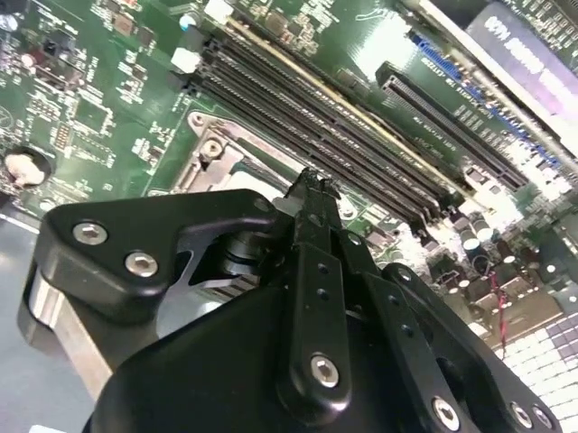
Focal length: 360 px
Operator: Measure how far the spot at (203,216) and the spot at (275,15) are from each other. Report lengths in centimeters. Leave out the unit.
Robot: 9.6
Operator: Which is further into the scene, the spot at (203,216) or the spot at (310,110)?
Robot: spot at (310,110)
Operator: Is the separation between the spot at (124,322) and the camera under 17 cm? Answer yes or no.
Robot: yes
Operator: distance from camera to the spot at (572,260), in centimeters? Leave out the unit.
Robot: 19.2
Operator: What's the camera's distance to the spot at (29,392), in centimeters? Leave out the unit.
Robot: 29.4
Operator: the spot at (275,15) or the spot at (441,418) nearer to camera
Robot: spot at (441,418)
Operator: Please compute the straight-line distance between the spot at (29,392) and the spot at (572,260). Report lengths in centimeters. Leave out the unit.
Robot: 40.1
